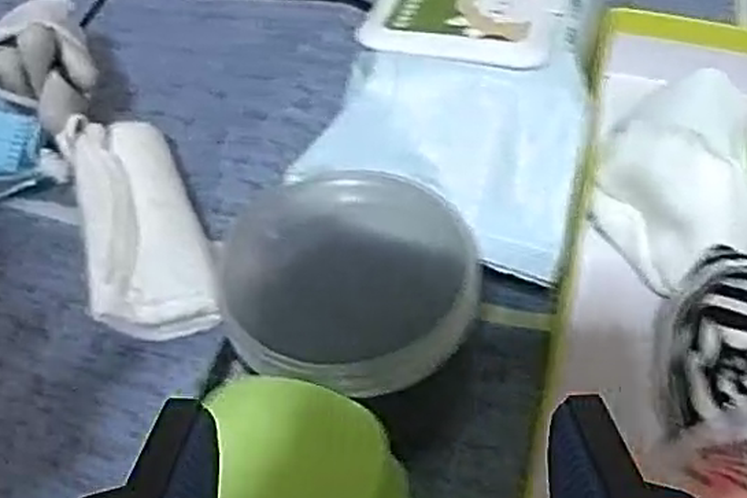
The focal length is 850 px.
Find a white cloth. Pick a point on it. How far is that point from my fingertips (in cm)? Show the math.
Where the fingertips would meet: at (384, 432), depth ≈ 12.9 cm
White cloth: at (147, 254), depth ≈ 27.7 cm
Forward = object depth - fingertip depth = 27.7 - 12.9 = 14.8 cm
Right of the fingertips ≈ -7.9 cm
Down from the fingertips ≈ -1.8 cm
Distance = √(forward² + right² + down²) = √(14.8² + (-7.9)² + (-1.8)²) = 16.9 cm
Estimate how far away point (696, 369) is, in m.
0.23
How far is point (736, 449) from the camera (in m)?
0.20
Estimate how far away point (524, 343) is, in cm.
26.8
